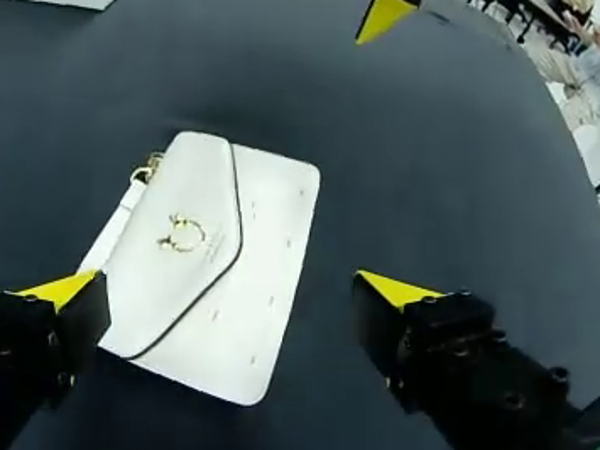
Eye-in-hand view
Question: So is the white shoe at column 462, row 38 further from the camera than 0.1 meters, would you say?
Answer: This photo doesn't show any white shoe.

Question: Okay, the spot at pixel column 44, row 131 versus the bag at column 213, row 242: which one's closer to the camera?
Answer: the bag at column 213, row 242

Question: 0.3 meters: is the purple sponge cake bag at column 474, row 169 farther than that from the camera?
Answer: I don't see any purple sponge cake bag in this image.

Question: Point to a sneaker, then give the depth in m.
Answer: The camera can't see the sneaker from here.

